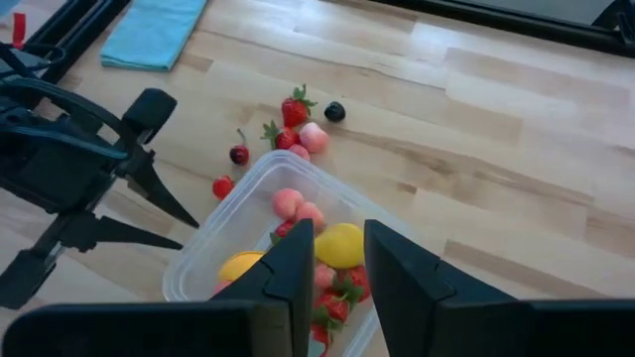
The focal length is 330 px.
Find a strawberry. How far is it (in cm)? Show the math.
Pixel: (296, 105)
Opposite edges: (287, 97), (307, 117)
Size in the image = √((307 − 287)² + (117 − 97)²) = 28 px
Actual size ≈ 3.3 cm
Depth = focal length × actual size / size in the image = 330 × 3.3 / 28 = 38.9 cm
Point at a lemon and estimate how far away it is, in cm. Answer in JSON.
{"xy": [340, 239], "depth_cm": 30.2}
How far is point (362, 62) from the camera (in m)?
0.440
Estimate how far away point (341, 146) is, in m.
0.389
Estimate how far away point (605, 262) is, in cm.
31.7
